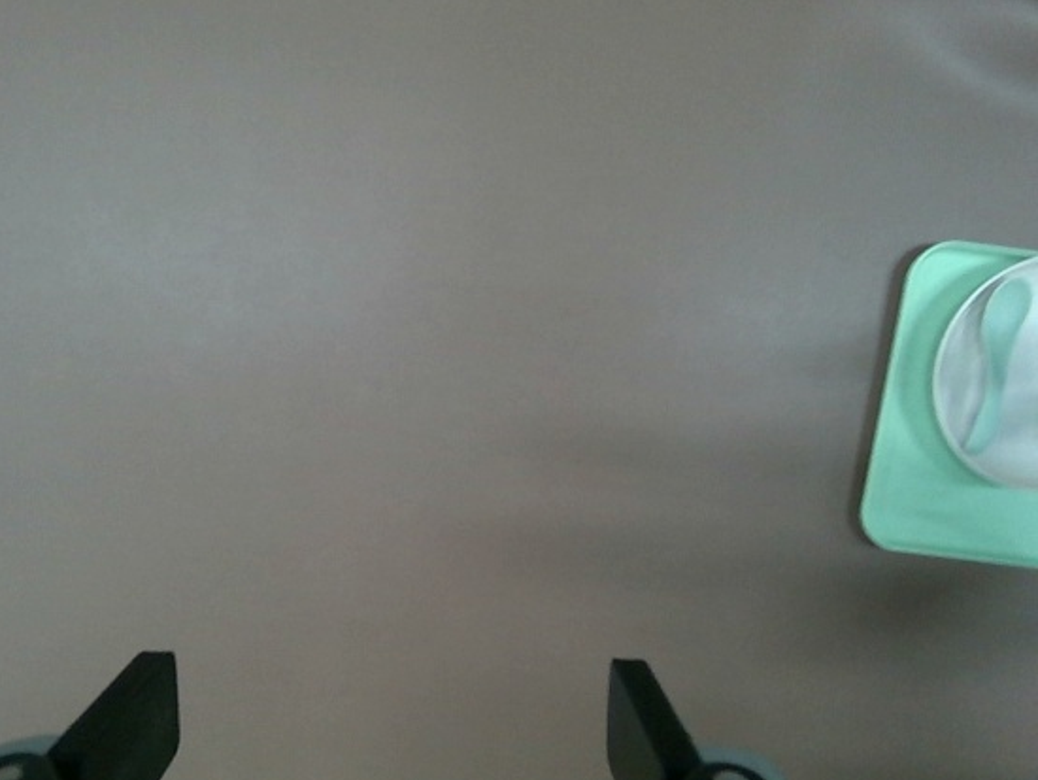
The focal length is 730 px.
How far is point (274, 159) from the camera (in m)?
0.602
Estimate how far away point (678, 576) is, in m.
0.643
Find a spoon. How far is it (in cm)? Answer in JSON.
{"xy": [1006, 310], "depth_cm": 61.1}
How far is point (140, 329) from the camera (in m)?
0.614
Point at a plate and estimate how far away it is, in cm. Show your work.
Location: (1006, 461)
Opposite edges: (985, 282), (985, 478)
Apparent span = 478 − 282 = 196 px
True span ≈ 16.6 cm
Distance from the camera = focal length × true span ÷ apparent span = 730 × 16.6 ÷ 196 = 61.8 cm
